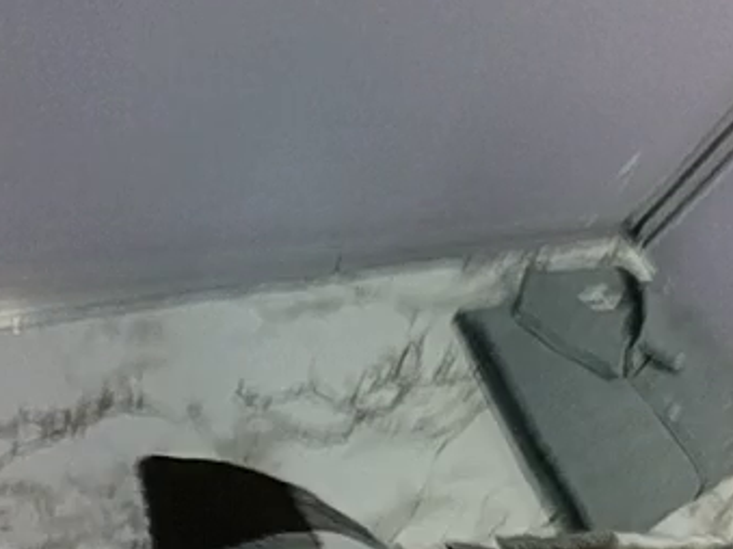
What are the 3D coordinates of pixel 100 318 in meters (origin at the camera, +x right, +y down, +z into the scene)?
(-0.172, 0.028, 0.450)

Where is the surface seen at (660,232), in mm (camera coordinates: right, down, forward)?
(330, -48, 774)

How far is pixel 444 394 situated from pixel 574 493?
0.383 ft

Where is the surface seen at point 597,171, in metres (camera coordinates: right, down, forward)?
(0.213, -0.096, 0.646)

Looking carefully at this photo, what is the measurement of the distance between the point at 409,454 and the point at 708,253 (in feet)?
1.468

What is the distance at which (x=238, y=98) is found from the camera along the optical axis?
15.53 inches

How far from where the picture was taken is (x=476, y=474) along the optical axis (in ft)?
1.592

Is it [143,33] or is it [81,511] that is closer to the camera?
[143,33]

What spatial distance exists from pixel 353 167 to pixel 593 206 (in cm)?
31.6

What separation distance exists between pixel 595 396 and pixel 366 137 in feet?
0.846

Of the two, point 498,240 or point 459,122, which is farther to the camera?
point 498,240

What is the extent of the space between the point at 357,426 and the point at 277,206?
156mm

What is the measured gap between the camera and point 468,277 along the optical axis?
0.602 m

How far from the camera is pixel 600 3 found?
0.446 meters

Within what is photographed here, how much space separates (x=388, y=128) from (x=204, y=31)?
0.160 metres

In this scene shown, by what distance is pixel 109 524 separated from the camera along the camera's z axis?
37.3 centimetres

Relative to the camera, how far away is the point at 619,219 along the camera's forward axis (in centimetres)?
76.7

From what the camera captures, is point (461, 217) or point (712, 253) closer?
point (461, 217)

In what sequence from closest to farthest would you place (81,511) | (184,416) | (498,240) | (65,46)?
(65,46) → (81,511) → (184,416) → (498,240)

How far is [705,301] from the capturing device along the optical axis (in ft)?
2.412

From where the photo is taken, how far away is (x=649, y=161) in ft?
2.211

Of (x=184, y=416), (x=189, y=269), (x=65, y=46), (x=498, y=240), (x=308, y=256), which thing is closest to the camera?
(x=65, y=46)

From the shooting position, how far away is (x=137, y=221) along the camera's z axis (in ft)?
1.442
